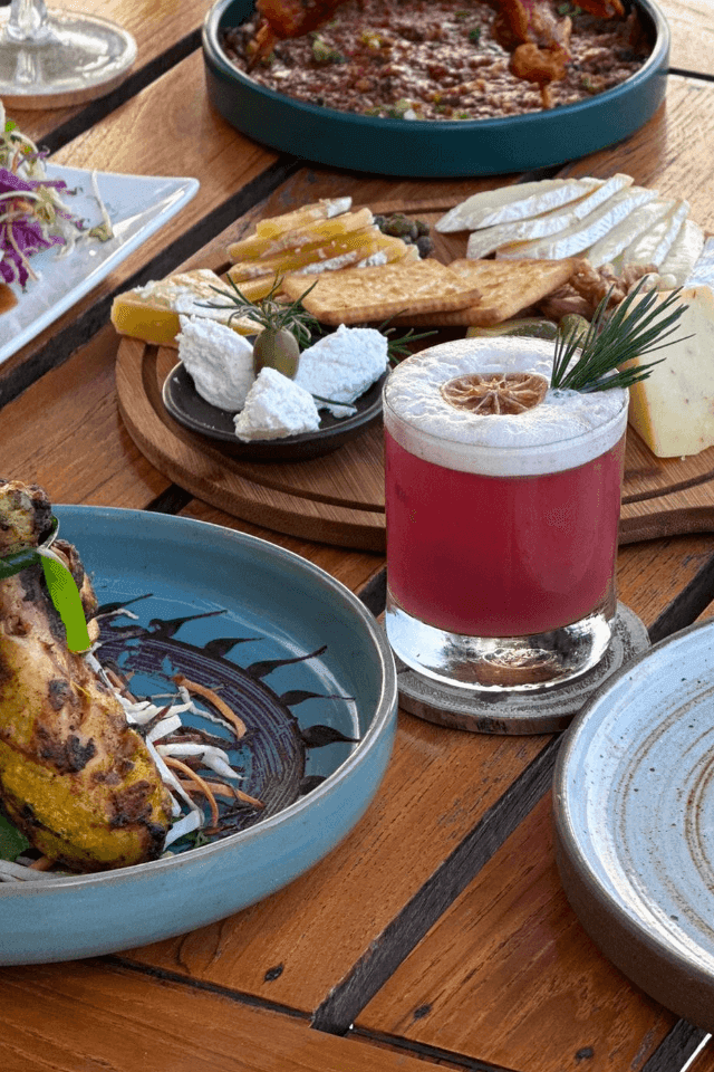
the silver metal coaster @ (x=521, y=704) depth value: 79.3 centimeters
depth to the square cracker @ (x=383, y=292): 97.6 centimeters
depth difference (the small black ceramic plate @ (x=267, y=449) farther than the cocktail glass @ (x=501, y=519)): 12.3 centimeters
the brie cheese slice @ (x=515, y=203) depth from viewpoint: 105.9 centimeters
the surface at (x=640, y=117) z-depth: 117.4 centimeters
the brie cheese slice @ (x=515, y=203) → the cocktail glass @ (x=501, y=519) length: 32.7 centimeters
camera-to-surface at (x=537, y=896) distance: 73.2 centimeters
